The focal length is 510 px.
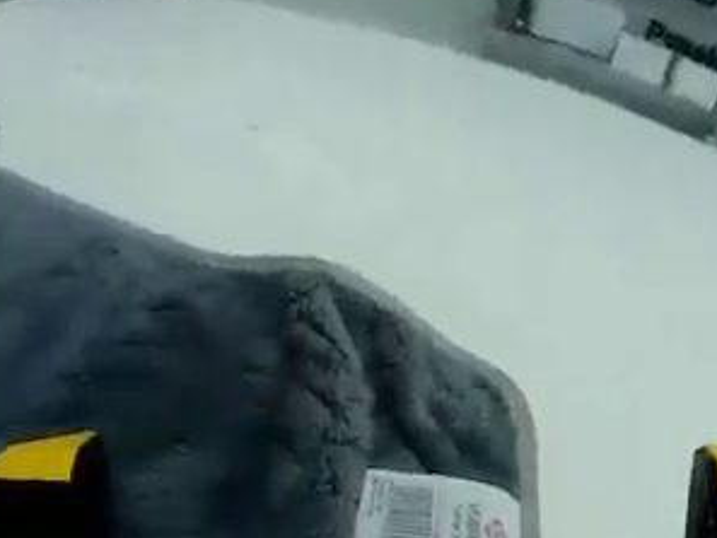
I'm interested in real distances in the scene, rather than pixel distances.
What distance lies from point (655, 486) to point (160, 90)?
1.399 ft

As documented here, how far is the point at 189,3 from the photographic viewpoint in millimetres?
783

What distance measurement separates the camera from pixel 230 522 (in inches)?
4.76

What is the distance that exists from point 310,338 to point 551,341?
0.114 metres

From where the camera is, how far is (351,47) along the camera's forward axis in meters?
0.664

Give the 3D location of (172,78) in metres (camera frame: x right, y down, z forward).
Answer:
(-0.170, -0.169, 0.418)

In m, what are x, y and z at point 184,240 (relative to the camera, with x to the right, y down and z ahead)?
(-0.081, -0.012, 0.228)

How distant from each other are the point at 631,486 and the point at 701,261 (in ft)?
0.802

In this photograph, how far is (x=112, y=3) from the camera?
2.289 feet

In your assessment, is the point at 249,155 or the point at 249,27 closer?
the point at 249,155

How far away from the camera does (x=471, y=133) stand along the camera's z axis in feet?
1.449

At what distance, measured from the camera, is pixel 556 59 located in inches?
71.39

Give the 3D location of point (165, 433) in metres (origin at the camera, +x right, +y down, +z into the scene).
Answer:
(-0.057, 0.050, 0.139)

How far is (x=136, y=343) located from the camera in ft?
0.535

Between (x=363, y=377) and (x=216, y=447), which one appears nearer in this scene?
(x=216, y=447)

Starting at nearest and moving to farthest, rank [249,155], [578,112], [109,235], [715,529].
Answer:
[715,529] → [109,235] → [249,155] → [578,112]

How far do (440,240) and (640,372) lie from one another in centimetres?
12.7

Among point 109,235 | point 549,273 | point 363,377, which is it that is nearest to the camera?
point 363,377

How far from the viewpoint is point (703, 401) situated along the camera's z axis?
0.198m

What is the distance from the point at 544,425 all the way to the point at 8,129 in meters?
0.360

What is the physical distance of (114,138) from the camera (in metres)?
0.298

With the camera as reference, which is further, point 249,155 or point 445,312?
point 249,155

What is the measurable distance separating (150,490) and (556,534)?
12.1 centimetres
